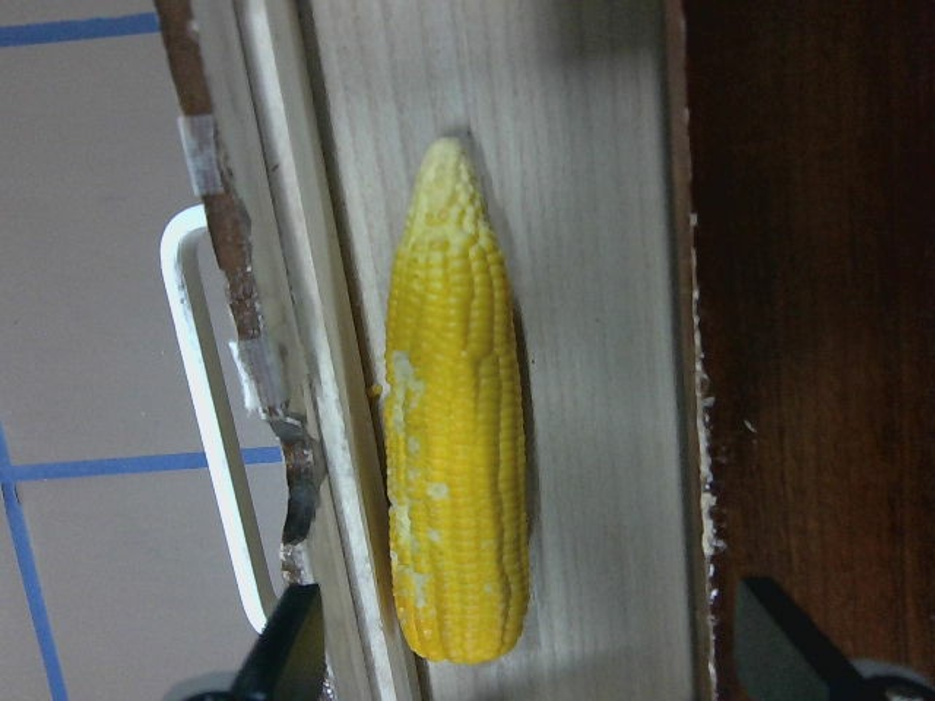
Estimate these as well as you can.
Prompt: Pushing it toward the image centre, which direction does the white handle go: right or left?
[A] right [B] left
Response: [A]

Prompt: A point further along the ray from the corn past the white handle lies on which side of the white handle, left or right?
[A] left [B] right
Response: [A]

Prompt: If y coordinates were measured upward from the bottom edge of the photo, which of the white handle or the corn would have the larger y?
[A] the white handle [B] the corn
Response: [A]

